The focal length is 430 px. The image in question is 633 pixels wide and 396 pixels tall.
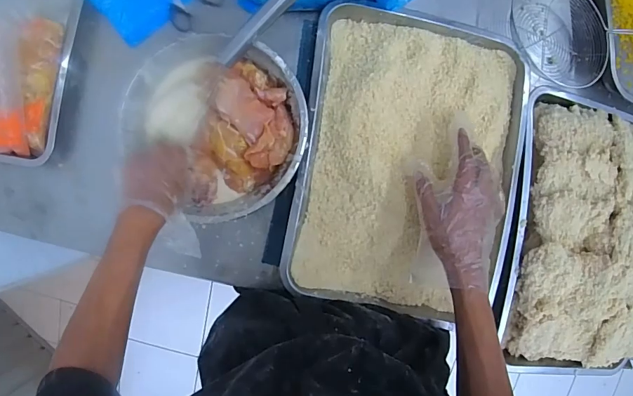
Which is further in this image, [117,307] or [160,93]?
[160,93]

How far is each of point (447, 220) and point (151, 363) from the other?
1.269 meters

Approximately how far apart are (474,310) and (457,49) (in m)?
0.331

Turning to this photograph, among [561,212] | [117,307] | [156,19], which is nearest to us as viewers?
[117,307]

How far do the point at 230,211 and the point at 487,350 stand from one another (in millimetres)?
339

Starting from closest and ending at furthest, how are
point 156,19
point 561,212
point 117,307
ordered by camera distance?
1. point 117,307
2. point 561,212
3. point 156,19

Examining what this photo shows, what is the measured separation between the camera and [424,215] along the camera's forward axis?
49.4 centimetres

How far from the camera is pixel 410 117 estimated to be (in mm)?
555

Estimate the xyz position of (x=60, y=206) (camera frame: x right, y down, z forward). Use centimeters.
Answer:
(-39.1, 0.7, 58.0)

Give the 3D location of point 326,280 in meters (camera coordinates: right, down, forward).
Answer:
(0.014, 0.107, 0.562)

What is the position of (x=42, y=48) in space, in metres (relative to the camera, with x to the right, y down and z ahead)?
(-0.404, -0.247, 0.538)

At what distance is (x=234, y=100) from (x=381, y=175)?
0.205 meters

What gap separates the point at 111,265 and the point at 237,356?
0.544 ft

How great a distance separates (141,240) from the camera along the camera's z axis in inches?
16.00

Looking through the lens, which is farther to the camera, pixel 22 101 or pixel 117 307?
pixel 22 101

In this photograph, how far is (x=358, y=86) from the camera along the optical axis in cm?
54.7

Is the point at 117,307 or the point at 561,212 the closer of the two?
the point at 117,307

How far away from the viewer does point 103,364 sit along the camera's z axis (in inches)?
13.02

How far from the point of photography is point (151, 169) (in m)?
0.450

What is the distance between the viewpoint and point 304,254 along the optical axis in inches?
21.90

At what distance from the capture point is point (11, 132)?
0.522 metres

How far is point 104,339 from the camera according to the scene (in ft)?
1.120

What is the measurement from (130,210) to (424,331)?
0.354 metres
